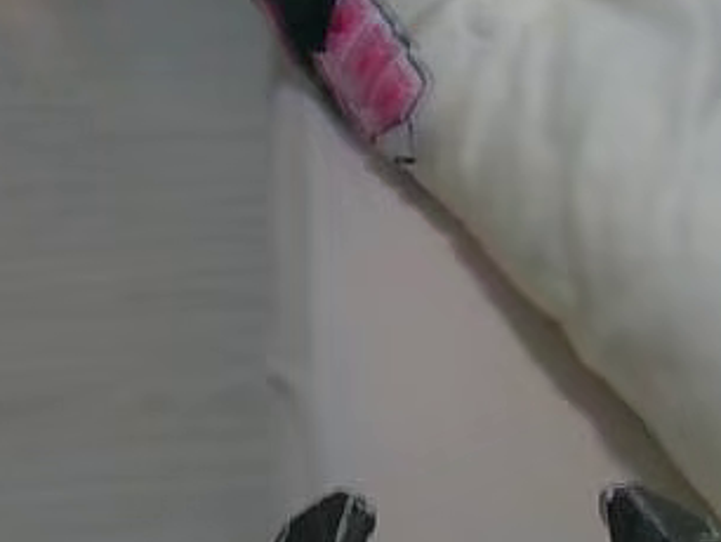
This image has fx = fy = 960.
Q: Estimate how far from the lens the point at column 359, row 392 is.
A: 35.8 centimetres
Q: What's the distance to the point at column 404, row 262 from the camera position?
A: 39.7 centimetres
Q: Is the point at column 682, row 64 set back farther from the camera than the point at column 126, row 397?
A: no
Q: Give the depth of the point at column 700, row 408 relative to the camera.
A: 26.3 centimetres
